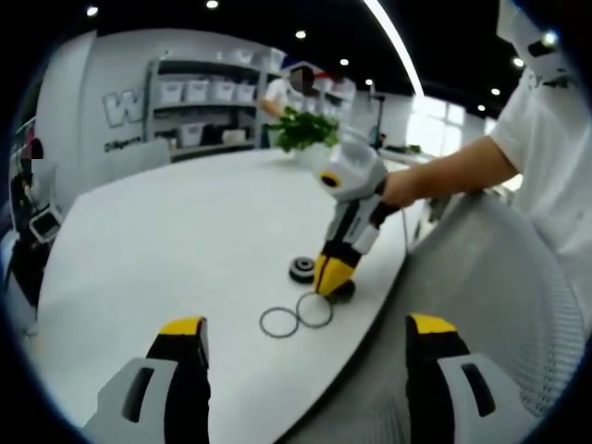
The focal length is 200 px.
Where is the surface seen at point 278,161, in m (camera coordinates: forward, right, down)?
(1.024, -0.131, -0.356)

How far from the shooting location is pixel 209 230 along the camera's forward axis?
0.369 meters

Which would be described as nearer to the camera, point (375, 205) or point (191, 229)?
point (375, 205)

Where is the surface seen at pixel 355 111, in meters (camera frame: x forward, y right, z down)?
(4.438, 1.392, -3.058)

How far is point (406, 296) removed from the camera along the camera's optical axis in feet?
0.858

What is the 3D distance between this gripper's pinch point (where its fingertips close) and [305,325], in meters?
0.113

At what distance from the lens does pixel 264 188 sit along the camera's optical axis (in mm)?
617

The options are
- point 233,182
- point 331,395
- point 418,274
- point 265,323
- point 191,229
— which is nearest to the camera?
point 331,395

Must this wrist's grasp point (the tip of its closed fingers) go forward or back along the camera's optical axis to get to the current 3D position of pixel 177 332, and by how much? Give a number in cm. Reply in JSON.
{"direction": "back", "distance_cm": 4.0}

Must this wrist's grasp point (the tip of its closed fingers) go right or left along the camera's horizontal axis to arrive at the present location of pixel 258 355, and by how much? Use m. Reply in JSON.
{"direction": "left", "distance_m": 0.050}

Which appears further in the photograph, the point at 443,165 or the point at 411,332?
the point at 443,165

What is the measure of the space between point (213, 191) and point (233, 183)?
0.101 m

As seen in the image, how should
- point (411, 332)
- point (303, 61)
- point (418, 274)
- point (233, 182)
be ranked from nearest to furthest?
point (411, 332) → point (418, 274) → point (233, 182) → point (303, 61)

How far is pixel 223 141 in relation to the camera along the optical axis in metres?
2.255

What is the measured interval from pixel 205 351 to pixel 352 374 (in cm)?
18.1

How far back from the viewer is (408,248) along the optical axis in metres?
0.379

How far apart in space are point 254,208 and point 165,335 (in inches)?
16.59

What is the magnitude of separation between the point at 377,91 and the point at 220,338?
582.8cm

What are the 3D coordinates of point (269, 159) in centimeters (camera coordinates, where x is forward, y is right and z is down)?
(106.1, -18.9, -38.3)

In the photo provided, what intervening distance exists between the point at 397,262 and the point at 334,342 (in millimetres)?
208

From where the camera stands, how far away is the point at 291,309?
23.2 centimetres

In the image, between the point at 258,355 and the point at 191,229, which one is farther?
the point at 191,229

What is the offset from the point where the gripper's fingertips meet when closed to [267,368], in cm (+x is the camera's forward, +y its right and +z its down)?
(4.3, -3.9, 8.4)

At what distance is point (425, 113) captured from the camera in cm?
358.0

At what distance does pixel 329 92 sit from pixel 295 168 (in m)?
3.245

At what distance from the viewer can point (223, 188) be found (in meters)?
0.591

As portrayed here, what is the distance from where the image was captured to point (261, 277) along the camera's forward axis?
0.276 meters
